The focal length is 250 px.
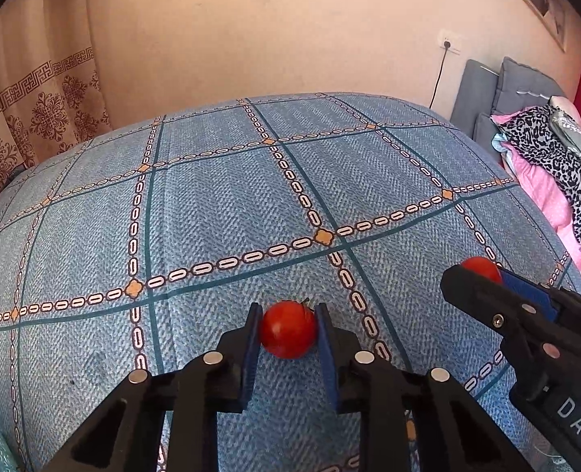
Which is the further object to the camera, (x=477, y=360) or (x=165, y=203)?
(x=165, y=203)

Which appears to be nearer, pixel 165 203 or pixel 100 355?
pixel 100 355

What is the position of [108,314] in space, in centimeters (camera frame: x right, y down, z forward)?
(-10.9, 4.5, 11.6)

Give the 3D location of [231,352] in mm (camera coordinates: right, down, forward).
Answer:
(-21, 42, 82)

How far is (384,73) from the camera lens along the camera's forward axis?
34.41 inches

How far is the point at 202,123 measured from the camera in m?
0.271

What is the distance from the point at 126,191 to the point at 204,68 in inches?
30.92

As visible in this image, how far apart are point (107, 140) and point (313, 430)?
38.5cm

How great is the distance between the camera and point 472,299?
0.265ft

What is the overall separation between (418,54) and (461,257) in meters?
1.180

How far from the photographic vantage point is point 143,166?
206 mm

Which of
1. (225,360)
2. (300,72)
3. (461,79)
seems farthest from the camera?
(461,79)

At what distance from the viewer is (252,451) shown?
0.081 m

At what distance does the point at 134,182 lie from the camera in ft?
0.616

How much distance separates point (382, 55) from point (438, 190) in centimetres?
99.0

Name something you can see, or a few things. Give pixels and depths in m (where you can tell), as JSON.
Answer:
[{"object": "blue checked bedcover", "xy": [216, 193], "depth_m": 0.181}, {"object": "patterned curtain", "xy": [25, 116]}, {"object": "red tomato", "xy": [288, 328], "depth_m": 0.102}]

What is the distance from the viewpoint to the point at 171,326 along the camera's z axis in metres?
0.118

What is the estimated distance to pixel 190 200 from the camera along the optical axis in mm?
175
